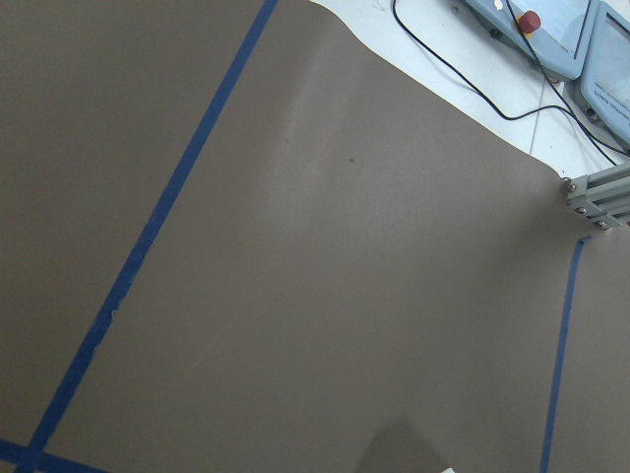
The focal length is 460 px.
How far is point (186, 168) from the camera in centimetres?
33.8

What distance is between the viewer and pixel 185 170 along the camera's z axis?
1.107 feet

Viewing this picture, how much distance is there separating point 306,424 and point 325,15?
1.154 ft

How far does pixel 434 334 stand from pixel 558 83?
531 millimetres

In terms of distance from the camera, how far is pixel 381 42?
1.911 ft

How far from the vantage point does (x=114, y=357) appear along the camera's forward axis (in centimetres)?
29.4

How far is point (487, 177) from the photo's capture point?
18.19 inches

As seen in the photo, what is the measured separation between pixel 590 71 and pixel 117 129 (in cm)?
70.7

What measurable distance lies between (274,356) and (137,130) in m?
0.19

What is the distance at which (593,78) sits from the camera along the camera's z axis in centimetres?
70.7

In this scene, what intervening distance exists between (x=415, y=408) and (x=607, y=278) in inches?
11.48

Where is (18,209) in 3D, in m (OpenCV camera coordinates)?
(-0.188, -0.019, 0.288)

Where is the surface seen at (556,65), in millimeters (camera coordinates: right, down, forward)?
(358, -258, 677)

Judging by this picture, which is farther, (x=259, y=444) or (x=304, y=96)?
(x=304, y=96)

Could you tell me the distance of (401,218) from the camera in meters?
0.41

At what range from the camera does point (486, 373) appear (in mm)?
411

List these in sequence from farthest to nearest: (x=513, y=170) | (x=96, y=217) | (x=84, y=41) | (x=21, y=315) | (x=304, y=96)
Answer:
(x=513, y=170) → (x=304, y=96) → (x=84, y=41) → (x=96, y=217) → (x=21, y=315)

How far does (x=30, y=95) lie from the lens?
0.30m

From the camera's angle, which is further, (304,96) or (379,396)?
(304,96)

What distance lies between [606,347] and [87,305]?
498mm

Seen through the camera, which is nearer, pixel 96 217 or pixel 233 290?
pixel 96 217

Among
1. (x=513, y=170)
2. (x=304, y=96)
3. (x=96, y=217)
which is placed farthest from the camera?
(x=513, y=170)

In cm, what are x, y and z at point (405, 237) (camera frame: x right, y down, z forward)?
(7.9, -0.1, 40.6)
